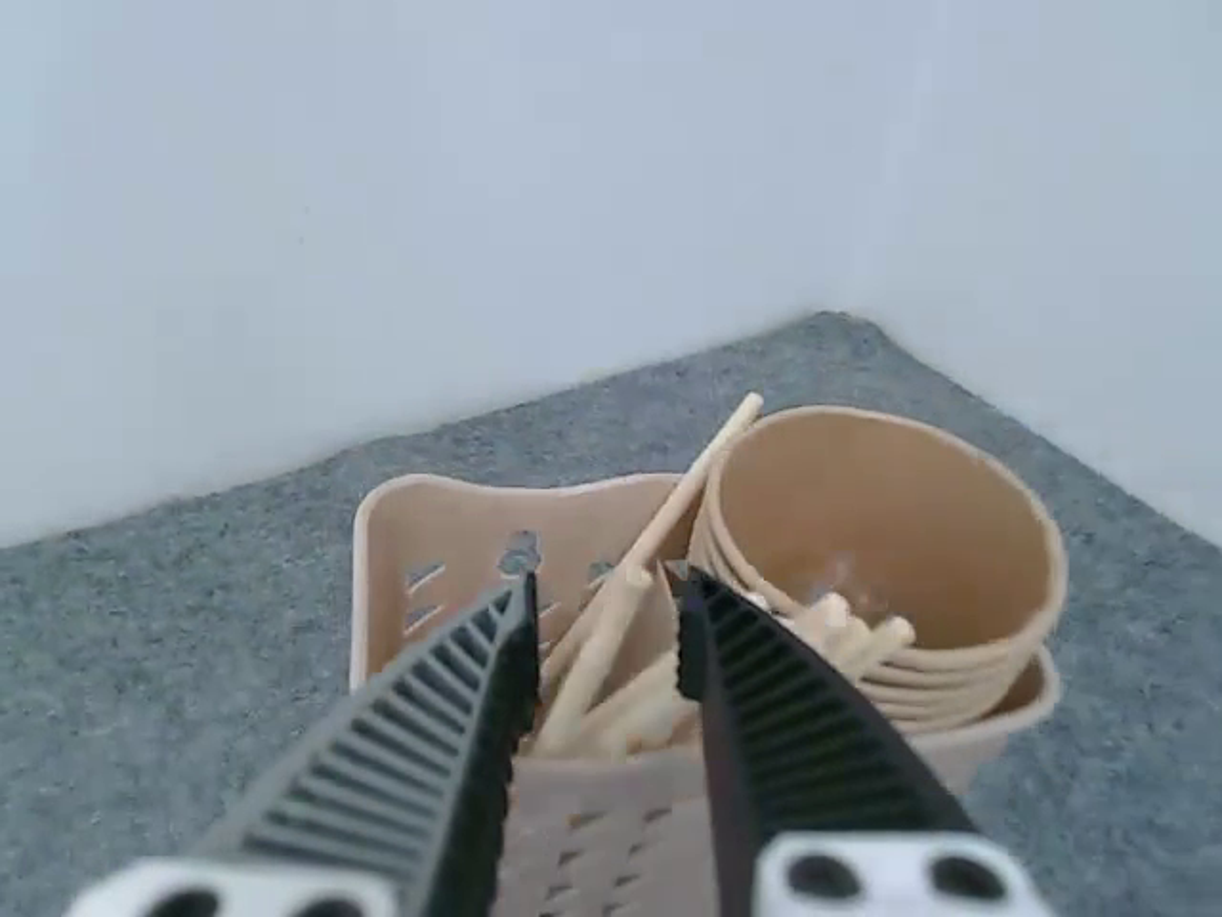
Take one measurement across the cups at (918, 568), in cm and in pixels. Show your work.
True span ≈ 7.9 cm
Opposite edges: (746, 431), (1032, 660)
Span in pixels = sqrt((1032 - 746)^2 + (660 - 431)^2) = 366 px
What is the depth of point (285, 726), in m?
0.323
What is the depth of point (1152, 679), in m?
0.420
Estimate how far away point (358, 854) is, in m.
0.078
